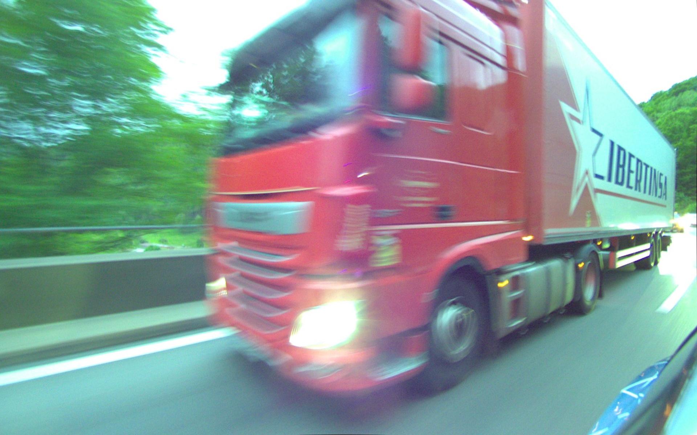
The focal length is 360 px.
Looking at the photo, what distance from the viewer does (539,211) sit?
169 inches

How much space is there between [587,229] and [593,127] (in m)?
1.49

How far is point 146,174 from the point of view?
16423 mm

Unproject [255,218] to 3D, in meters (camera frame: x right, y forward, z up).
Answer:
(-1.00, 4.05, -0.06)

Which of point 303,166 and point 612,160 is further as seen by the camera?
point 612,160

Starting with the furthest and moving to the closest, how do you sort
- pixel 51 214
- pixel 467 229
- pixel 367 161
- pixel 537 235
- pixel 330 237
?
pixel 51 214 > pixel 537 235 > pixel 467 229 > pixel 330 237 > pixel 367 161

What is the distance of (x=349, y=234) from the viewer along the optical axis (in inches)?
109

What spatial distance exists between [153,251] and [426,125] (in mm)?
4535

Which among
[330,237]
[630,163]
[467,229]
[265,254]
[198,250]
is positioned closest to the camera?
[330,237]

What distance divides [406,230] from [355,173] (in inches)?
22.3

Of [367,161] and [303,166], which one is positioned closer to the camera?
[367,161]

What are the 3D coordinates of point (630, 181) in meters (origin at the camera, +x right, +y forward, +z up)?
(5.79, 7.30, 0.61)

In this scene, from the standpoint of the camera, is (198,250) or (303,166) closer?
(303,166)

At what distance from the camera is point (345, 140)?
2.86 metres

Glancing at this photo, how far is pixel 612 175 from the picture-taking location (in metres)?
6.35

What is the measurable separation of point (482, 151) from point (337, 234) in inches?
61.7

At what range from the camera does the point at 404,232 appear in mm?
2629

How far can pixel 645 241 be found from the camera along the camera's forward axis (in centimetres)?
1005

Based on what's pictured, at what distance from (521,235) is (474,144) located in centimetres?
129

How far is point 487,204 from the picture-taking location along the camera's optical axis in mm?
3375

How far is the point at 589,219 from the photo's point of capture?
5412mm

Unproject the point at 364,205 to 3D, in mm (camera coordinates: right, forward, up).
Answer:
(152, 2678, 54)

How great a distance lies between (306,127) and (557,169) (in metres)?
3.20
